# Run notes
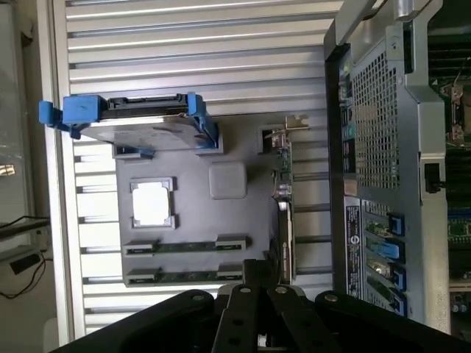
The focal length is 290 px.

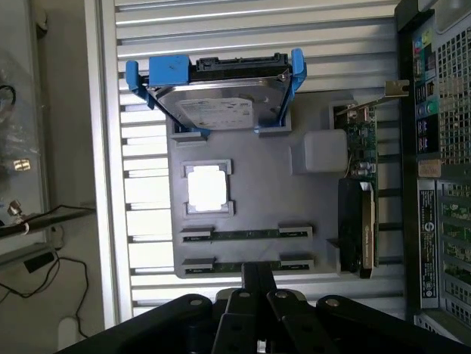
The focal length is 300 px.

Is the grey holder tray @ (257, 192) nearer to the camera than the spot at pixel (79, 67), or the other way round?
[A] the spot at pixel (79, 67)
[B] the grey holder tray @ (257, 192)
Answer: [B]
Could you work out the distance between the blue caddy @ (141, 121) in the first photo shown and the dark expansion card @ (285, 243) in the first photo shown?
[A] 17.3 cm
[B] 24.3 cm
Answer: [A]
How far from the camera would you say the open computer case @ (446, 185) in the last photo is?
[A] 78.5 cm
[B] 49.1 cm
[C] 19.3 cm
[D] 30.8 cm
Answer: [D]
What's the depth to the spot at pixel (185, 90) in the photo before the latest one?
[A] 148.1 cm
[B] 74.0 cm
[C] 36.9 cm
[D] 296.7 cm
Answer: [C]
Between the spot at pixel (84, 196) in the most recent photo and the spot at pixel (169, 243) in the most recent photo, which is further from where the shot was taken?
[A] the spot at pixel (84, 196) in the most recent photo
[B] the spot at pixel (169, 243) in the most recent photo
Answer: [A]
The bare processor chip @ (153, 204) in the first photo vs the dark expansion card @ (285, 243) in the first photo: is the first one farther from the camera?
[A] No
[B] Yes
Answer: [B]
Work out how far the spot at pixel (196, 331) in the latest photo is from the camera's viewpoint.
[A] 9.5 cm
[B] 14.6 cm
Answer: [A]
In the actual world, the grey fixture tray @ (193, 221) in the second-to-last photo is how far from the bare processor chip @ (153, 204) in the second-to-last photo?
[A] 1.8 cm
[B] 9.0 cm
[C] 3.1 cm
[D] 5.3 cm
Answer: [D]
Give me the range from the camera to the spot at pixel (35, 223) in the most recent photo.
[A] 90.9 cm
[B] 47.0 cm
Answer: [B]
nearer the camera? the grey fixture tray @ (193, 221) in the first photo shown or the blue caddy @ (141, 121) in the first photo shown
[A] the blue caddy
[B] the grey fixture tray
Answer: [A]
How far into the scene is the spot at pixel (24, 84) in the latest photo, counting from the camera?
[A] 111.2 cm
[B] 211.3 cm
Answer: [A]
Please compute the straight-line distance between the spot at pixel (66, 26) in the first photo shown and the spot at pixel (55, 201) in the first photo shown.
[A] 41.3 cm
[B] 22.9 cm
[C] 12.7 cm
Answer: [B]
